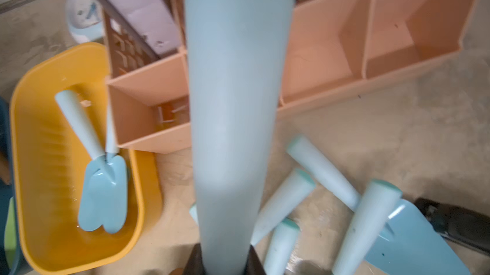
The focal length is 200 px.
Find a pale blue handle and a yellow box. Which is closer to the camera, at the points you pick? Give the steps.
Pale blue handle: pixel (65, 98), depth ~ 27.6 cm
Yellow box: pixel (61, 250), depth ~ 24.9 cm
Depths: 24.9 < 27.6
Closer to the camera: yellow box
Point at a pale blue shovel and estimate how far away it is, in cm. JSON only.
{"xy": [104, 189], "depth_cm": 27.4}
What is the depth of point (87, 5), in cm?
30.2
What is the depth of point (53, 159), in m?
0.286
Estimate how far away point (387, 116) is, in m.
0.228
